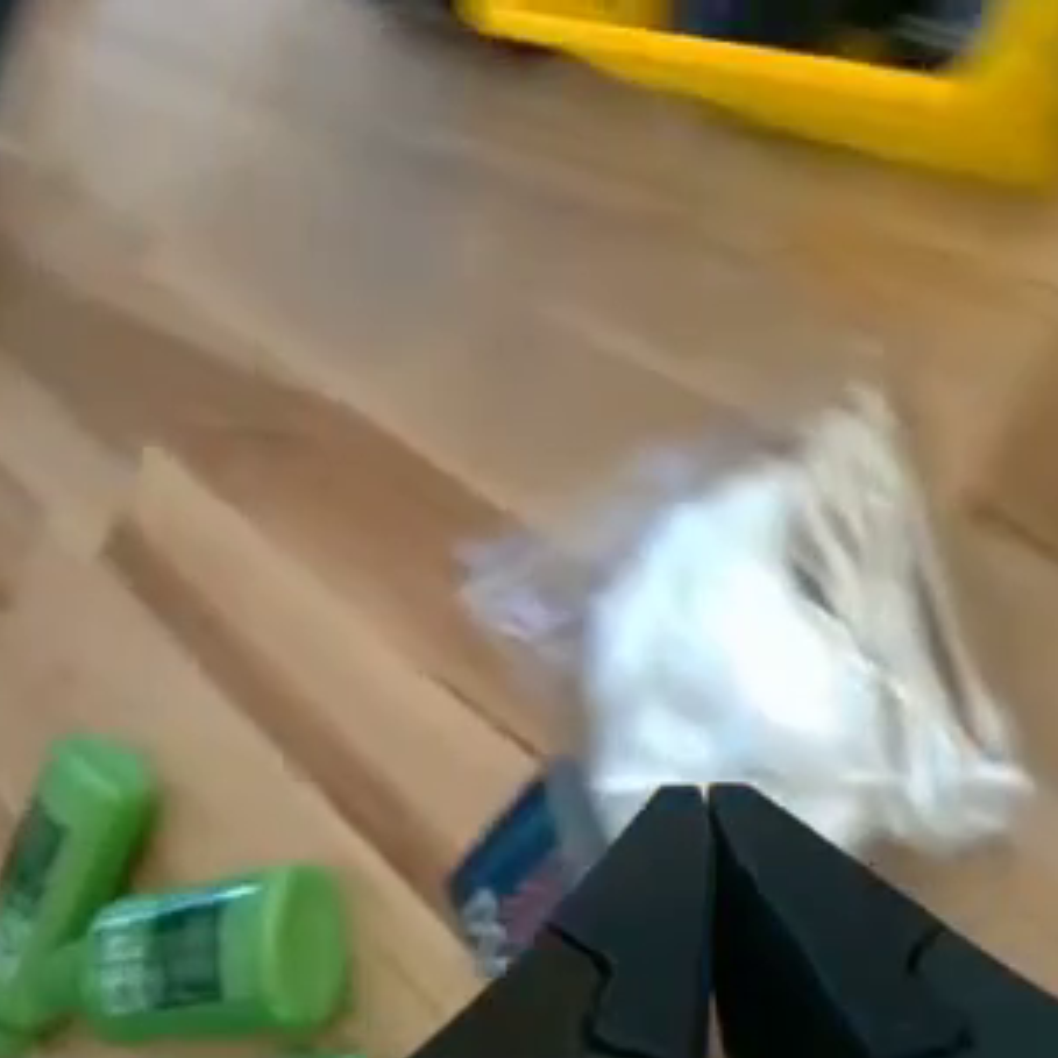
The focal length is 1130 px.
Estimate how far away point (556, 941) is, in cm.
7.2
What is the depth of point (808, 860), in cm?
8.6
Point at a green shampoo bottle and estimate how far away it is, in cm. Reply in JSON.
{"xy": [214, 961], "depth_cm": 26.1}
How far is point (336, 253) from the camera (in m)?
0.317
